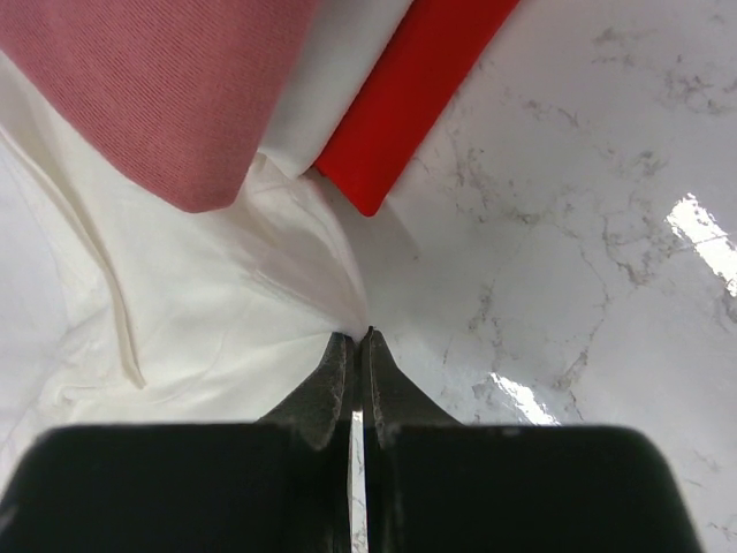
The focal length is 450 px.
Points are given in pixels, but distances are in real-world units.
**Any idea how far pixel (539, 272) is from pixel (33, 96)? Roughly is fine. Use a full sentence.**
Measured point to point, pixel (539, 272) and pixel (33, 96) are 252 mm apart.

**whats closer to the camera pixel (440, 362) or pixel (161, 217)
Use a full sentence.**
The nearer to the camera, of pixel (440, 362) and pixel (161, 217), is pixel (440, 362).

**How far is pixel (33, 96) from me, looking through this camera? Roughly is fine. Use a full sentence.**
The z-distance from the camera to pixel (33, 96) is 223 mm.

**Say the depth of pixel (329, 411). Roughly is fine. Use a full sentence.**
The range from the camera to pixel (329, 411) is 82 mm.

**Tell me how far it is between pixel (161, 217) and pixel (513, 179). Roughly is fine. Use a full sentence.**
The distance of pixel (161, 217) from pixel (513, 179) is about 149 mm.

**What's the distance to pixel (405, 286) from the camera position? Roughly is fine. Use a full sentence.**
The estimated depth of pixel (405, 286) from the camera is 161 mm.

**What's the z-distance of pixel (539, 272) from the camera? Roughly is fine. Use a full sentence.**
The depth of pixel (539, 272) is 139 mm.

